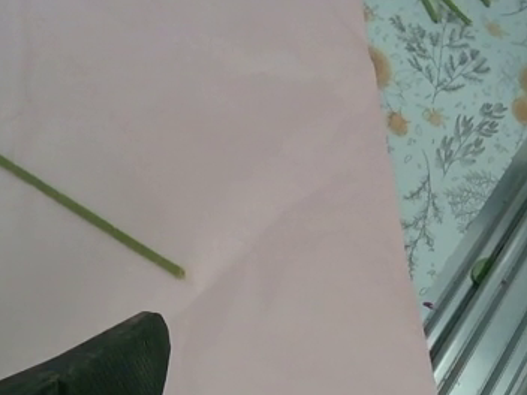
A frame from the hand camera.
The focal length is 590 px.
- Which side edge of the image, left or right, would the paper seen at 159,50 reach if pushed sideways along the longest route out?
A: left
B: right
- B: right
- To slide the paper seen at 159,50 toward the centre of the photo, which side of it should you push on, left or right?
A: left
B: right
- A: left
